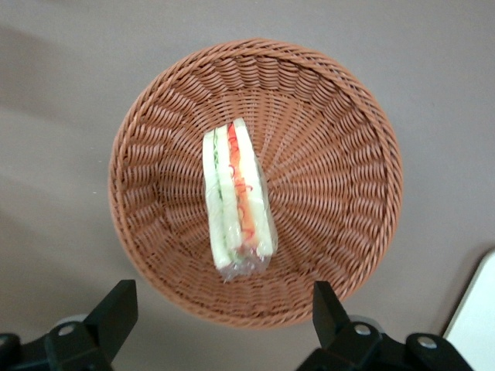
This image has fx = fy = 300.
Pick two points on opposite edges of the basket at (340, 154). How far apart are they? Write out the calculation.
True span ≈ 29.0 cm
Edges: (127, 251), (384, 114)
Span in the image = √((384 − 127)² + (251 − 114)²) = 291 px
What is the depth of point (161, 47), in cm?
32.7
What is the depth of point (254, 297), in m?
0.340
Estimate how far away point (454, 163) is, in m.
0.343
